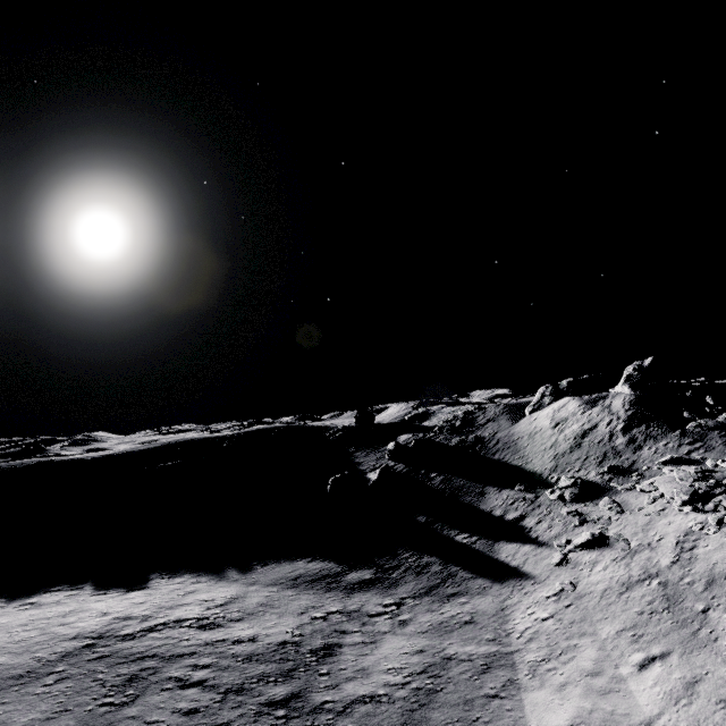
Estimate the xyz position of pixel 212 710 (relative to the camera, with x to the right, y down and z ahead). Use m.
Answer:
(-5.28, 12.20, 12.74)

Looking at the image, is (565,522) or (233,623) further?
(565,522)

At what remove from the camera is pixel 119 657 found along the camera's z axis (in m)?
15.8

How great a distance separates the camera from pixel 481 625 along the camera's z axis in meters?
17.3

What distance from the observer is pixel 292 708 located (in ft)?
42.1

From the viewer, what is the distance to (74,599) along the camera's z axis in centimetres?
2212

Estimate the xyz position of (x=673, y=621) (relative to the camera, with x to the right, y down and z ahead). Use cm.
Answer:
(1241, 1032, 1452)

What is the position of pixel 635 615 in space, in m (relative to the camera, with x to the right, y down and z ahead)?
(11.57, 10.71, 15.40)

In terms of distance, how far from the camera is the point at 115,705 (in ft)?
42.9

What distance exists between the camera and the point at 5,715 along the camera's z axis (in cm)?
1273

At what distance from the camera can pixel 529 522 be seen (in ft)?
81.1

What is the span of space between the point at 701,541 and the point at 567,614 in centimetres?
759

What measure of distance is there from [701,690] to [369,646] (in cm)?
1181

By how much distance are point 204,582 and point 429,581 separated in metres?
14.4

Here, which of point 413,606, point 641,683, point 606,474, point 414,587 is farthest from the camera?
point 606,474

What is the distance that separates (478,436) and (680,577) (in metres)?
23.7

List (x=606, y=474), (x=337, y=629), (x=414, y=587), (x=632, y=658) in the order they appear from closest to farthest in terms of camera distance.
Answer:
(x=632, y=658) < (x=337, y=629) < (x=414, y=587) < (x=606, y=474)

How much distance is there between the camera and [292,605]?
66.2 ft

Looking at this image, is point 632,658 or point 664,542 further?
point 664,542

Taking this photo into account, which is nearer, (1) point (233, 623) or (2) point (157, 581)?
(1) point (233, 623)

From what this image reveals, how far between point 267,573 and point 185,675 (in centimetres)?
993

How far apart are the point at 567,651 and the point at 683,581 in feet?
20.6

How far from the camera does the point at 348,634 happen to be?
1733cm
